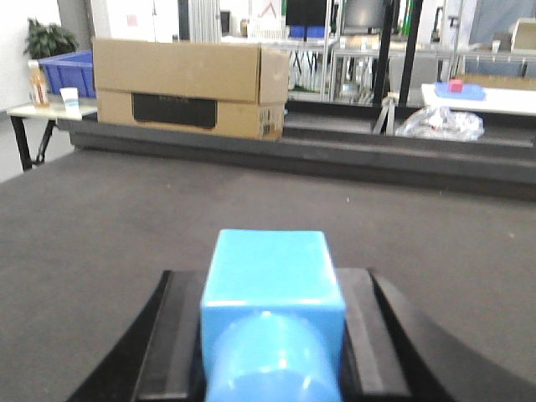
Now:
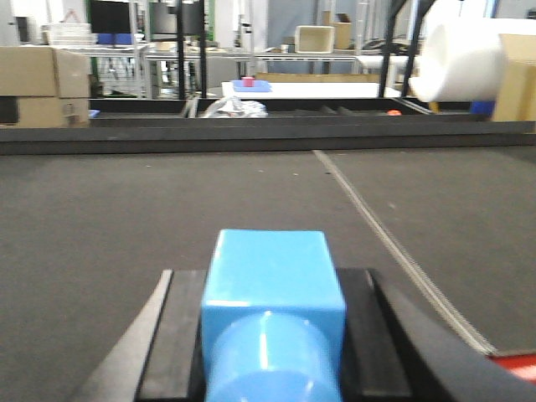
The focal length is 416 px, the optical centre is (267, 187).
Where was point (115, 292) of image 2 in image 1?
[94, 314]
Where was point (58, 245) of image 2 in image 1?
[36, 257]
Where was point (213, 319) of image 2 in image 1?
moved
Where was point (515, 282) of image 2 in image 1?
out of view
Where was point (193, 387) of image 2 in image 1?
on the gripper
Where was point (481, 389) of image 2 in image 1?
on the gripper
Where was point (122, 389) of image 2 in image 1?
on the gripper
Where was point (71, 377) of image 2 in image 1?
out of view
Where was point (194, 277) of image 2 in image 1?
on the gripper
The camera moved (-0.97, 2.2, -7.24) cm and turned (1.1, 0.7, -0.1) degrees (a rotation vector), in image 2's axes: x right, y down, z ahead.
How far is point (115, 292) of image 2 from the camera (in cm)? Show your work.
Match in image 1: (94, 314)
Lens distortion: small
Without the rotation = (94, 314) rotated by (-1.1, -0.7, 0.1) degrees = (87, 323)
Disparity in y = 323 - 292 = 31 px
Pixels from centre = 323 - 187 = 136 px
Depth = (focal length * move down - pixels from centre * move ahead) / disparity = (416 * 2.2 - 136 * (-7.24)) / 31 = (915.2 - (-984.64)) / 31 = 1899.84 / 31 = 61.3 cm
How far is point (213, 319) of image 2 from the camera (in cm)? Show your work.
Match in image 1: it moved, so can't triangulate
Estimated depth: about 8.6 cm
